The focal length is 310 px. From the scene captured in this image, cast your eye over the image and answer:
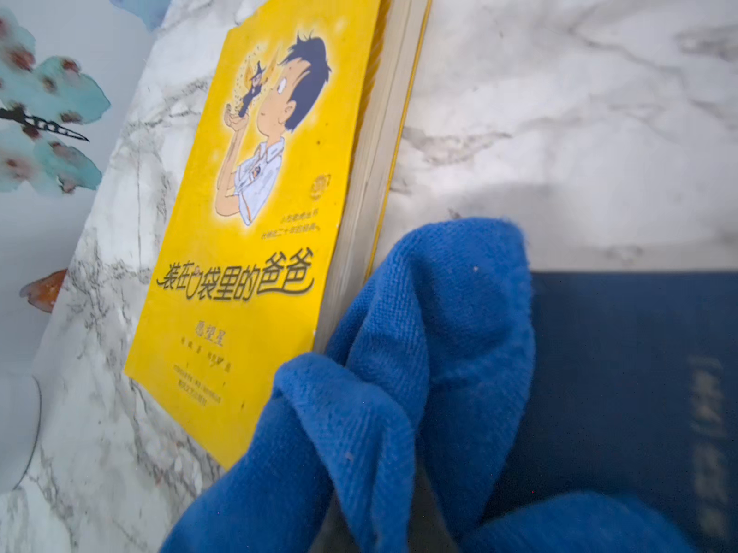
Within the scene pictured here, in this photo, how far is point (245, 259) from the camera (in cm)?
14.4

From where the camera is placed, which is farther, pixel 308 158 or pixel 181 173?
pixel 181 173

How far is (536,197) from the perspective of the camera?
0.345 feet

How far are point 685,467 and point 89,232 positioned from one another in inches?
15.90

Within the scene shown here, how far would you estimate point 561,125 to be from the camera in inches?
4.16

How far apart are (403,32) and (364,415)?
0.138 m

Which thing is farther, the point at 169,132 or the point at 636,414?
the point at 169,132

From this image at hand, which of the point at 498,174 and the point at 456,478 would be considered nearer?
the point at 456,478

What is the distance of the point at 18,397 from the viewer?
258mm

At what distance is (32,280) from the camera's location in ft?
1.097

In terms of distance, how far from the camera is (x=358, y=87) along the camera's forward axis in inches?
4.88

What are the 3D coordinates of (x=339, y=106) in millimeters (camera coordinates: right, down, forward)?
(-12, -66, 129)

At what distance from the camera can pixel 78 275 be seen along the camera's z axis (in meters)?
0.283

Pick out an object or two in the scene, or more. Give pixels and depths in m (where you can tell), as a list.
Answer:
- bunched blue cloth (407, 373)
- yellow book (254, 216): 0.148 m

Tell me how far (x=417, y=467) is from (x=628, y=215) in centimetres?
9.1

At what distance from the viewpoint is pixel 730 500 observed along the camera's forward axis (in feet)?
0.207

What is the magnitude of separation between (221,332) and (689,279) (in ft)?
0.527

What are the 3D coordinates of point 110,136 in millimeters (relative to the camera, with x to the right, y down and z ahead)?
(-291, -148, 351)
